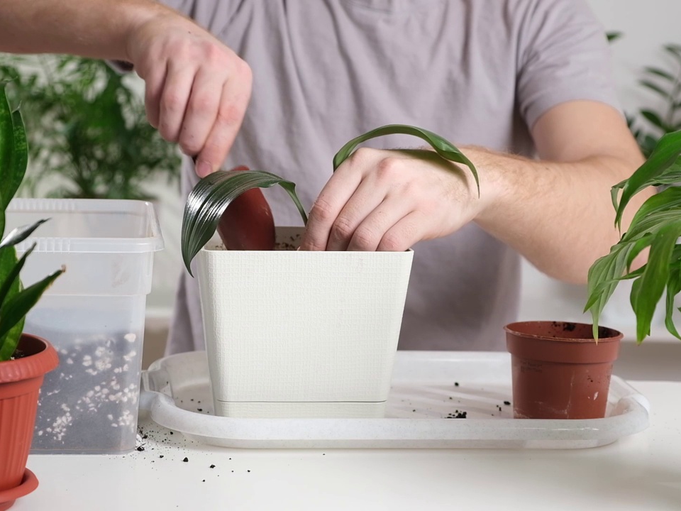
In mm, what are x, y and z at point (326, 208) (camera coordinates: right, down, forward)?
(-12, -42, 692)

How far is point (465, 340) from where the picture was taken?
128 centimetres

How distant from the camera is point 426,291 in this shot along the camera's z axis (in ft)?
4.18

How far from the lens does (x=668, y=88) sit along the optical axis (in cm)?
245

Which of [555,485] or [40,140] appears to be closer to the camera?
[555,485]

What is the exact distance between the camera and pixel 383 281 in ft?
2.19

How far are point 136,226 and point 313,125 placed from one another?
0.56 meters

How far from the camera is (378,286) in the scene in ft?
2.20

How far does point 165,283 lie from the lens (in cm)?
274

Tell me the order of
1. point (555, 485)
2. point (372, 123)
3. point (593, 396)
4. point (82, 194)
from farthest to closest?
point (82, 194)
point (372, 123)
point (593, 396)
point (555, 485)

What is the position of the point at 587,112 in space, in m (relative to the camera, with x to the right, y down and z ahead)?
(0.40, -0.23, 1.23)

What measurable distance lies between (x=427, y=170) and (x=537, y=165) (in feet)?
1.03

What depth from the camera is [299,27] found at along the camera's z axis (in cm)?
132

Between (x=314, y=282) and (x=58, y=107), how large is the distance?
2.06m

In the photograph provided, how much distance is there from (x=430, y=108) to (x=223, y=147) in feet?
1.93

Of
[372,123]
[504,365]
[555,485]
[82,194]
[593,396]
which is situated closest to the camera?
[555,485]

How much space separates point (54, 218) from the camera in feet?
2.64

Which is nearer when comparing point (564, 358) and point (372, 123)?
point (564, 358)

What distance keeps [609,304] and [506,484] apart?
185 centimetres

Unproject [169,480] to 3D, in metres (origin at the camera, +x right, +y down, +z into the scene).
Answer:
(-0.13, 0.17, 0.59)

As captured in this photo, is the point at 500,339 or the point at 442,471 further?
the point at 500,339

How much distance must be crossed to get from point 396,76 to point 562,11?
32 centimetres

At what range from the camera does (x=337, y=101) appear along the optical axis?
131 centimetres
